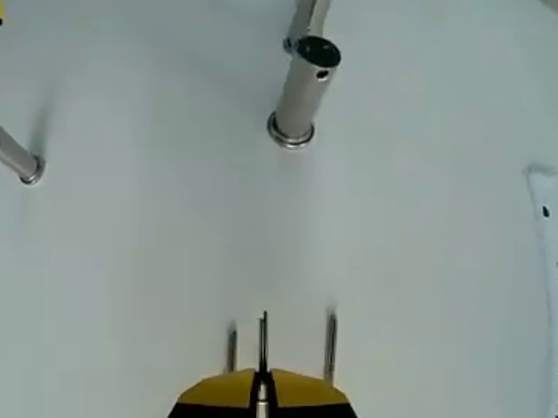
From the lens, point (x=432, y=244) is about 17.9 centimeters away.
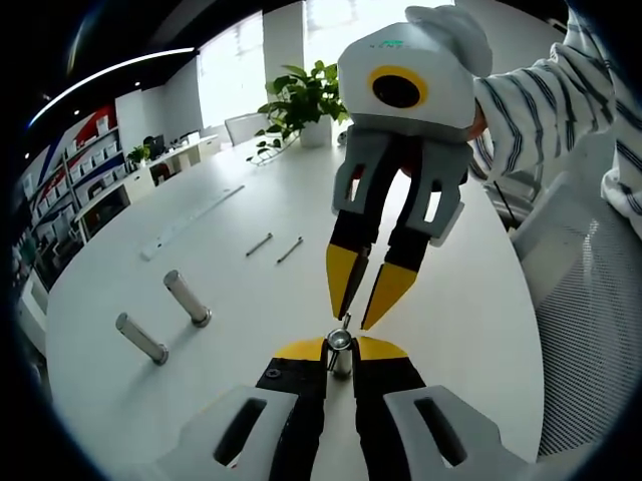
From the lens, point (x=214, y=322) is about 18.5 centimeters away.
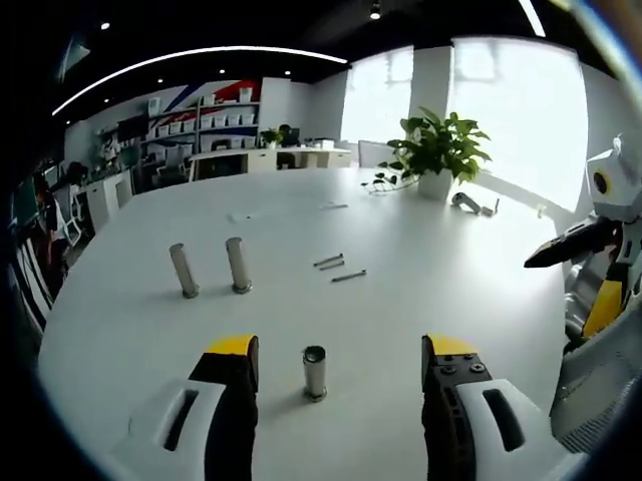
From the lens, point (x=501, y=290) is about 26.7 centimeters away.
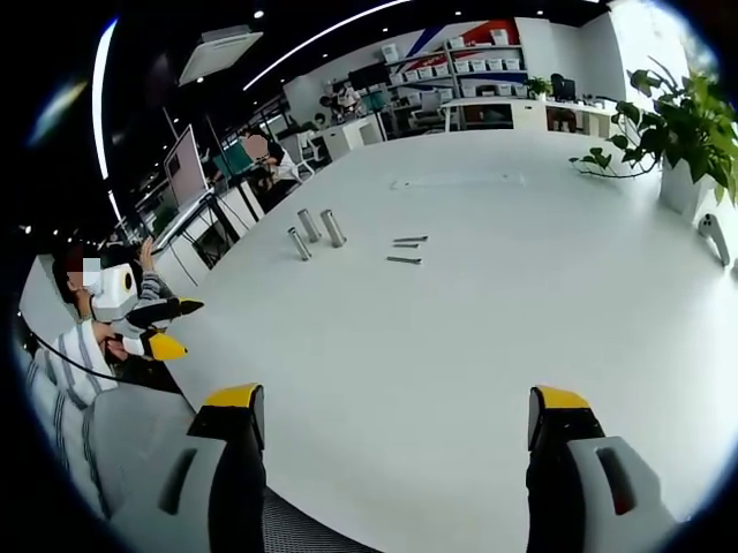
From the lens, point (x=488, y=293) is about 25.2 centimeters away.
